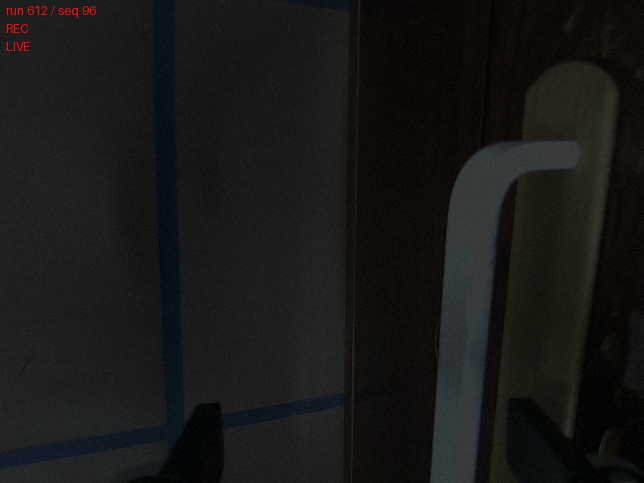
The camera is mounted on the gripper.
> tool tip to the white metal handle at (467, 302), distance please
I estimate 6.0 centimetres.
